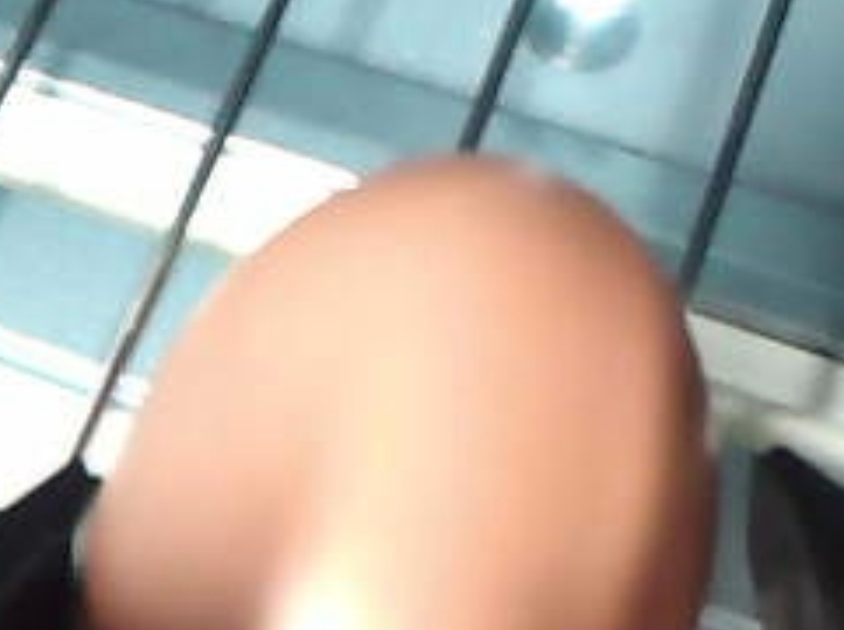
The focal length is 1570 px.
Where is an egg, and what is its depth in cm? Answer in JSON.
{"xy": [400, 537], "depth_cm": 9.4}
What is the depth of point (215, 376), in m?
0.107
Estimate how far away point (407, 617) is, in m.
0.092
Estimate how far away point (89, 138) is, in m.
0.193
